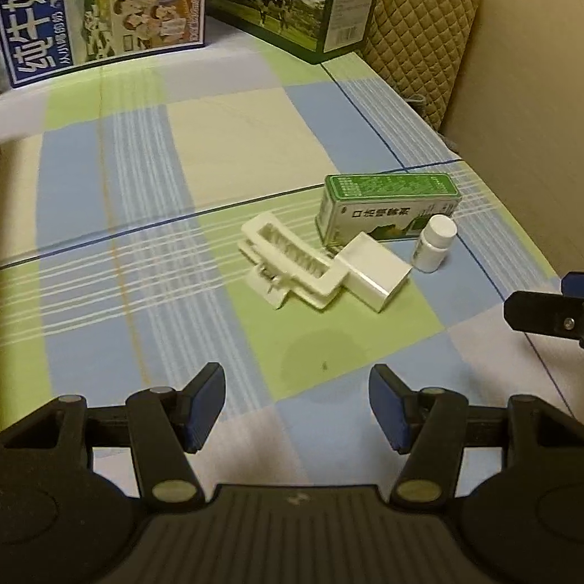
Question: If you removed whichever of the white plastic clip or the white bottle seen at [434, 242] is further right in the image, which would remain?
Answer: the white plastic clip

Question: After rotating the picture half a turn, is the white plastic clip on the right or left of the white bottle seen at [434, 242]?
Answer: right

